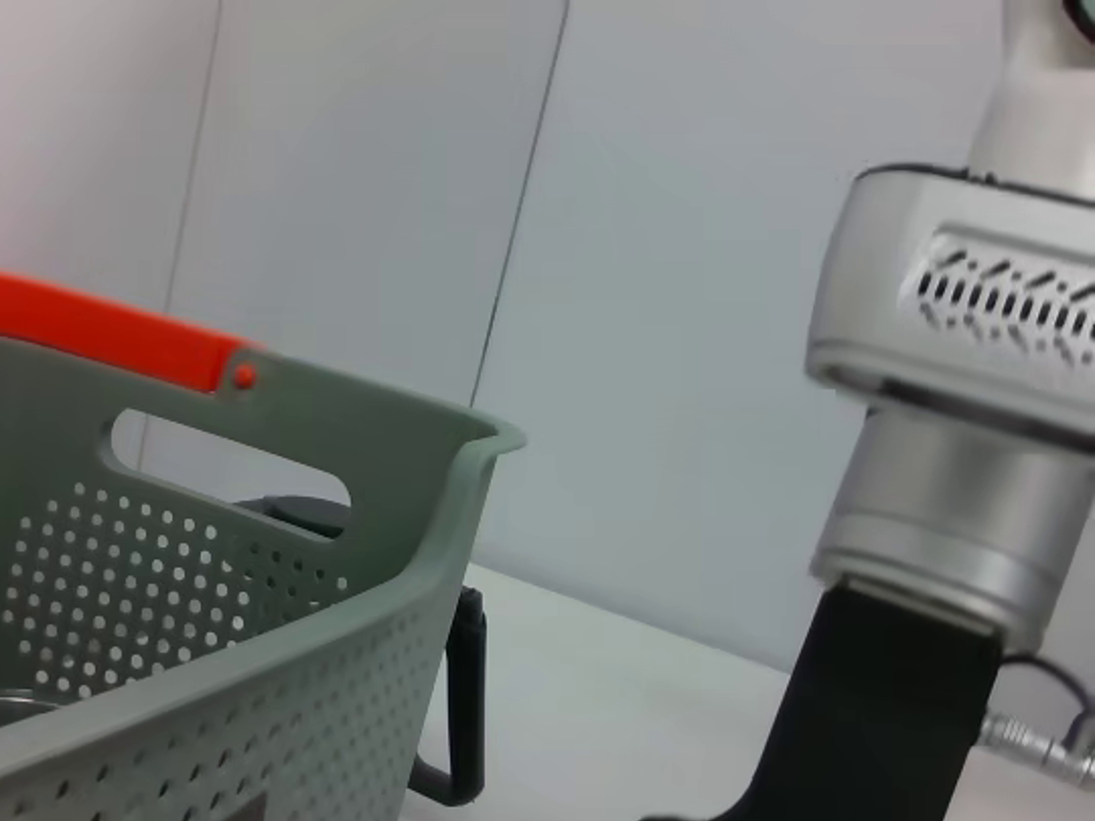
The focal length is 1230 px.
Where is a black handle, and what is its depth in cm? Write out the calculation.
Pixel: (457, 789)
Opposite edges: (441, 803), (486, 636)
Apparent span = sqrt((486 - 441)^2 + (803 - 636)^2) = 173 px
Actual span ≈ 7.5 cm
Distance = focal length * actual span / apparent span = 1230 * 7.5 / 173 = 53.3 cm
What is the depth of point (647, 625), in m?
0.889
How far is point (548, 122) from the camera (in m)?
0.895
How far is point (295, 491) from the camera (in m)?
0.795
